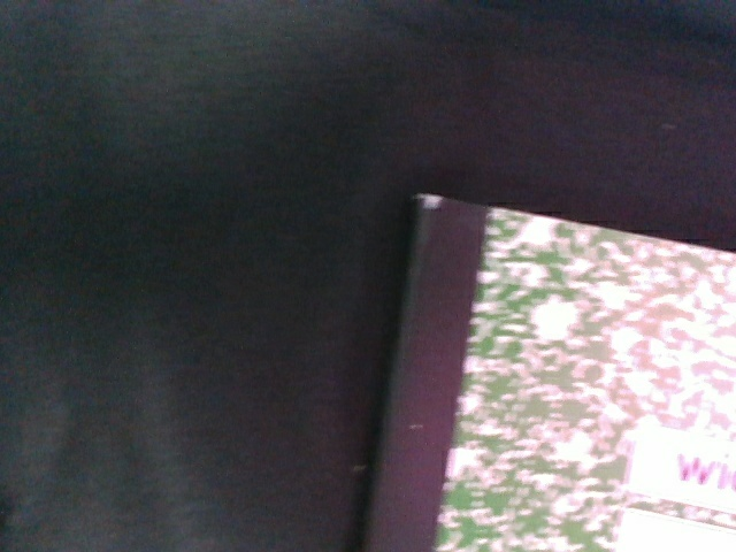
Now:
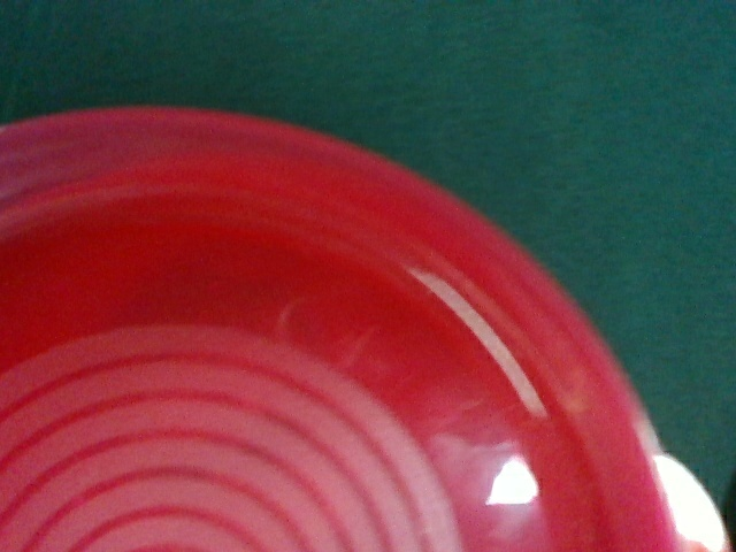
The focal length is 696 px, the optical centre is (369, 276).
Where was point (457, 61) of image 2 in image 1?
out of view
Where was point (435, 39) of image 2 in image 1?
out of view
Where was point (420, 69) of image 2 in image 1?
out of view
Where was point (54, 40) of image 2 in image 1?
out of view
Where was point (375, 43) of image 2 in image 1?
out of view
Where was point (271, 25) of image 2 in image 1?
out of view
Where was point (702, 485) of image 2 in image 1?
out of view
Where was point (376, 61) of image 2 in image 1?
out of view
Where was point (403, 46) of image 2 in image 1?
out of view
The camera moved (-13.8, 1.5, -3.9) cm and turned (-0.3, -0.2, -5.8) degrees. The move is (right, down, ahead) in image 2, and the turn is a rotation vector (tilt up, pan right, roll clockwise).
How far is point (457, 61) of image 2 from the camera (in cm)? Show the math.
Match in image 1: out of view, so can't triangulate
Depth ≈ 22.5 cm
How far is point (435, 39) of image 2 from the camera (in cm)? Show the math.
Match in image 1: out of view, so can't triangulate
Depth ≈ 22.5 cm
